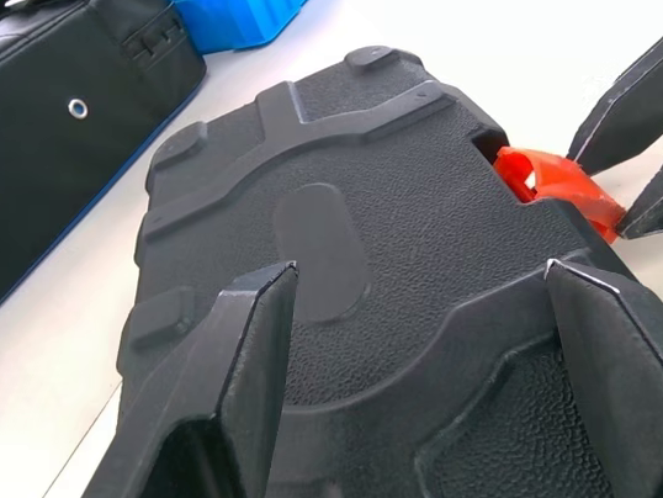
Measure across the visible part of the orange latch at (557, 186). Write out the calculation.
Actual size ≈ 4.6 cm
Opposite edges: (495, 156), (623, 218)
Size in pixels = √((623 - 495)² + (218 - 156)²) = 142 px
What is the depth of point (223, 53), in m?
0.474
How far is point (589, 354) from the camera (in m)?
0.083
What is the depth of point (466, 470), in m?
0.096
